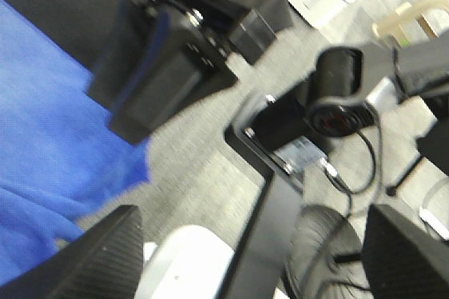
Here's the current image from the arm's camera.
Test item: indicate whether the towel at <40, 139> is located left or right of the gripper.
The answer is left.
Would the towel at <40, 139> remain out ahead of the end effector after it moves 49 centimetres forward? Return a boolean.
False
